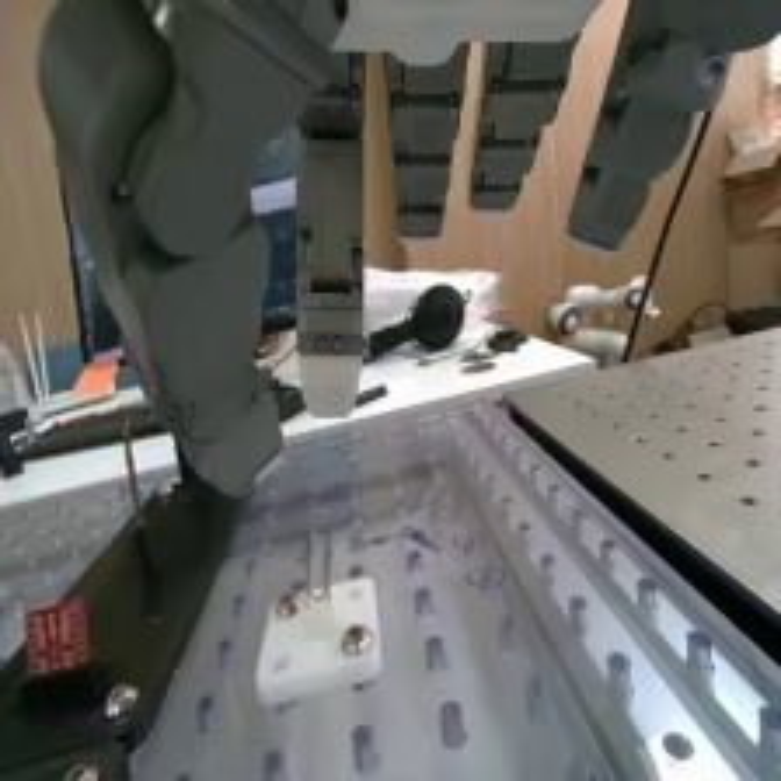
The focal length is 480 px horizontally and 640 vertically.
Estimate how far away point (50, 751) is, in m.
0.138
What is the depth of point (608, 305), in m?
2.458
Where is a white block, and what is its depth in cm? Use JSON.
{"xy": [301, 660], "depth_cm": 15.1}
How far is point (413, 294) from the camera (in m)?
1.062
